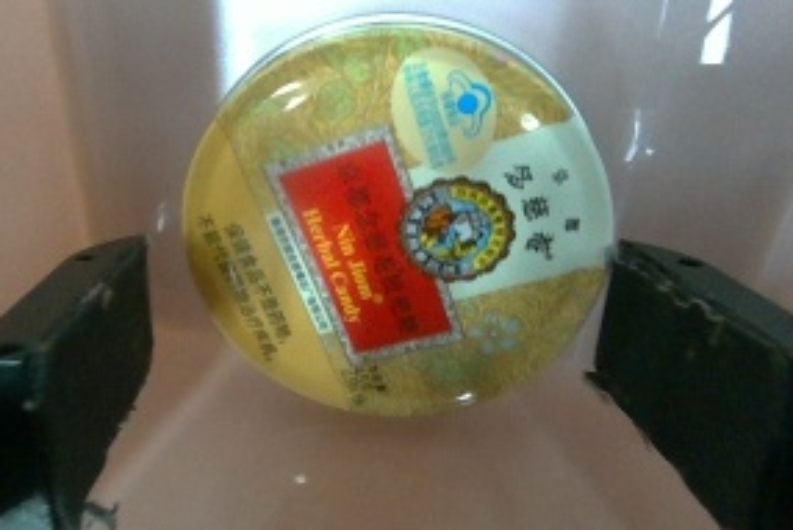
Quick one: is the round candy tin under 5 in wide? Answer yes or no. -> yes
